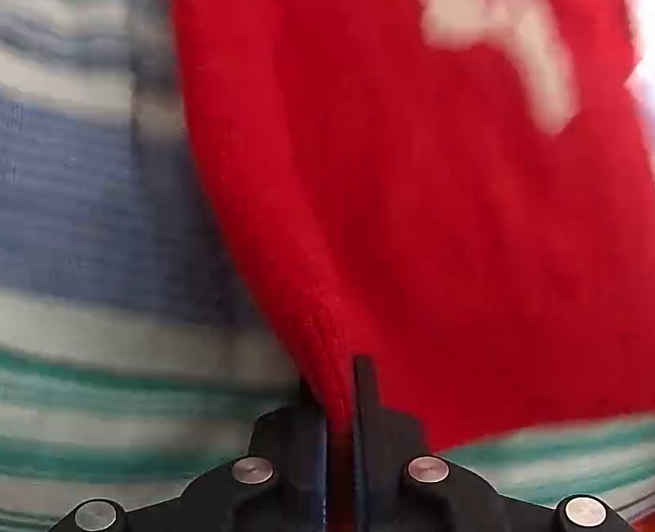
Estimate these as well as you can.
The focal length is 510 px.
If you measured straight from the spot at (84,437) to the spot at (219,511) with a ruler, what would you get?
70 mm
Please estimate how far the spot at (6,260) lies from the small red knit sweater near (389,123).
139 mm
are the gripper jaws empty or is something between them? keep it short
red fabric between them
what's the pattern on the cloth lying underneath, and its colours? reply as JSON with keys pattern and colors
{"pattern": "striped", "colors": ["blue", "white", "green"]}
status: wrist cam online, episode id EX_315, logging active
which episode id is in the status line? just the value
EX_315
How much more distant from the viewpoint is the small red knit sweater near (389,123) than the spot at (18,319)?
67 mm
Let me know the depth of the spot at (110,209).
138 mm
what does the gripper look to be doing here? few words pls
gripping or handling a red cloth item
